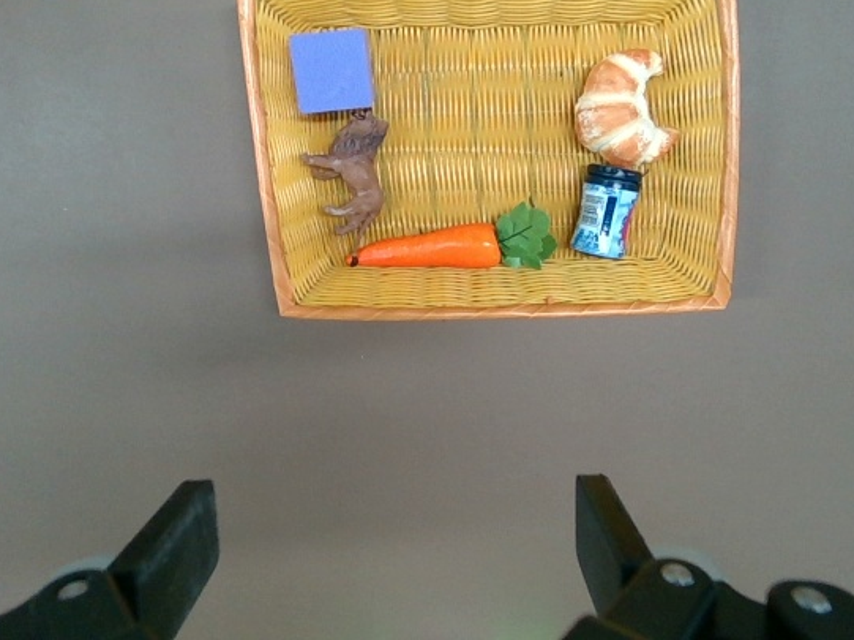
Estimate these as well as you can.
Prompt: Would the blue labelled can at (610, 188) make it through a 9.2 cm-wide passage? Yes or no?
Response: yes

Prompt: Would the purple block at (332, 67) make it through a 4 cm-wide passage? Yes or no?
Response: no

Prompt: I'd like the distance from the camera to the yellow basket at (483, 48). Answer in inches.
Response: 21.3 in

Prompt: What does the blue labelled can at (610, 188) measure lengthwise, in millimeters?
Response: 76 mm

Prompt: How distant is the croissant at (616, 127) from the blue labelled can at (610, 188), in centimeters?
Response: 5.2 cm

